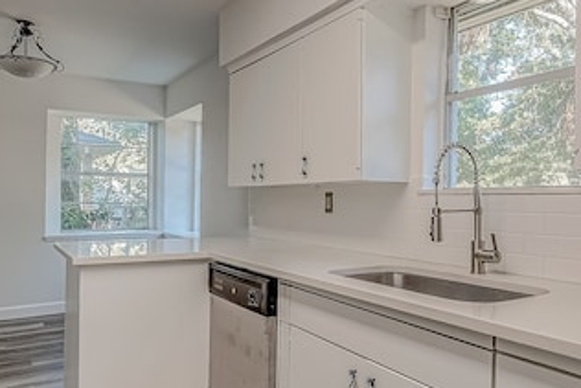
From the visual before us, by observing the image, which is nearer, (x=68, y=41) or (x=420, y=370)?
(x=420, y=370)

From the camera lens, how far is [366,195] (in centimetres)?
252

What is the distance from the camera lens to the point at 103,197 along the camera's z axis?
534 centimetres

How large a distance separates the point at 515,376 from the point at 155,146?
16.3 feet

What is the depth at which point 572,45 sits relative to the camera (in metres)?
1.73

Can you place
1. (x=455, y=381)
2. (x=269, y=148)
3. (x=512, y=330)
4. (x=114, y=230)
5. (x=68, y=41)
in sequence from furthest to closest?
1. (x=114, y=230)
2. (x=68, y=41)
3. (x=269, y=148)
4. (x=455, y=381)
5. (x=512, y=330)

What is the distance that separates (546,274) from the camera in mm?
1653

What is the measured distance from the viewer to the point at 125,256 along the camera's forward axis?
2.34 meters

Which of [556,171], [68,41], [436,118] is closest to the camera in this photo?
[556,171]

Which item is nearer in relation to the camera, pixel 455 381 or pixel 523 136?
pixel 455 381

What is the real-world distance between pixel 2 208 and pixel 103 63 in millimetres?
1665

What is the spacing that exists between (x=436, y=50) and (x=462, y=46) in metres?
0.12

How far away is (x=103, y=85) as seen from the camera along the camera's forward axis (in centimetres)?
518

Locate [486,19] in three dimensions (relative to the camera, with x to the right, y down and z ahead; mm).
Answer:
(844, -746, 2065)

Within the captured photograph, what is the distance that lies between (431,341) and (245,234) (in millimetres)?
2608

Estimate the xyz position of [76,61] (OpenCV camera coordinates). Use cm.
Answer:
(-191, -119, 457)

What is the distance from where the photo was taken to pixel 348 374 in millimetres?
1638

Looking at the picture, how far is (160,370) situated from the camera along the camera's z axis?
2470 mm

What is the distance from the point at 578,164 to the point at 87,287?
80.2 inches

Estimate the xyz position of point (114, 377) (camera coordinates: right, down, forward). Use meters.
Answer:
(-0.82, 0.87, 2.36)

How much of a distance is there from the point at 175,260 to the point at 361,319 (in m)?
1.19

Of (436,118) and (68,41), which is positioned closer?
(436,118)

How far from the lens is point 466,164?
2.12 m
